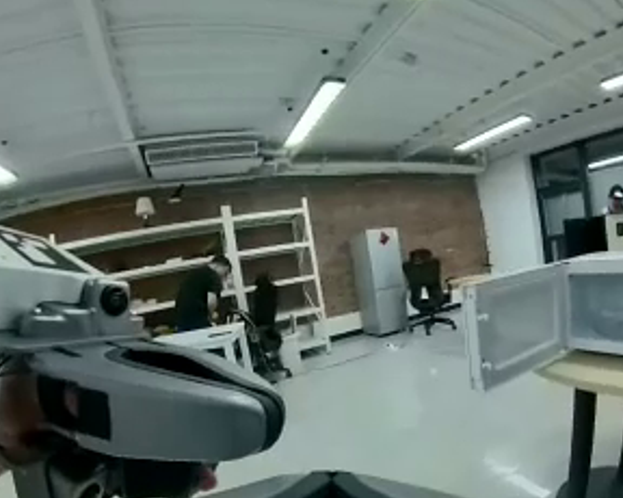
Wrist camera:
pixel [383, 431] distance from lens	2.0 metres.
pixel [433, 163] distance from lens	5.8 metres.
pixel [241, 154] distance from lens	4.3 metres.
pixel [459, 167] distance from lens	6.0 metres.
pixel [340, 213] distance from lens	5.5 metres.
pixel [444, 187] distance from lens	6.1 metres.
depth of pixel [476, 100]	4.1 metres.
